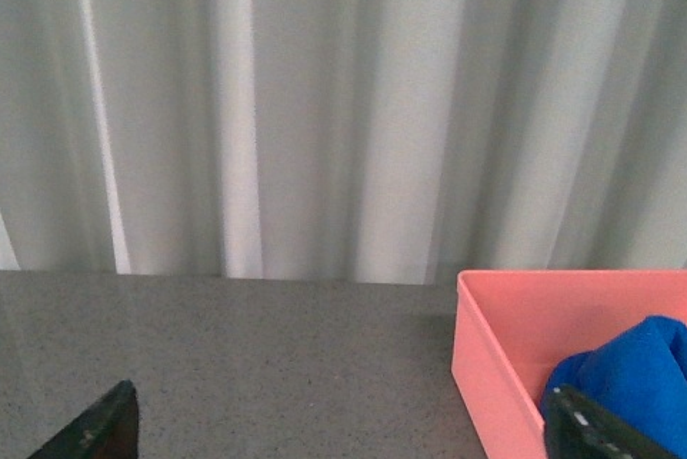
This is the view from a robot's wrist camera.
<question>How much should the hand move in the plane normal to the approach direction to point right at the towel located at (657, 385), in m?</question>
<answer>The in-plane displacement from the gripper axis to the towel located at (657, 385) amounts to 0.258 metres to the right and 0.202 metres down.</answer>
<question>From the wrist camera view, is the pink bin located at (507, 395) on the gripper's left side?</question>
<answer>no</answer>
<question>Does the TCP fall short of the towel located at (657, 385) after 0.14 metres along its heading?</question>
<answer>yes</answer>
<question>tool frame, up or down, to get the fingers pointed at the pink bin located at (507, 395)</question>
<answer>For pointing at the pink bin located at (507, 395), the required vertical shift in the gripper's own frame is down.</answer>
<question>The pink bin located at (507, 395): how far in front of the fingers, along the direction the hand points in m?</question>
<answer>The pink bin located at (507, 395) lies ahead of the gripper tips, along the gripper axis, by 0.224 metres.</answer>
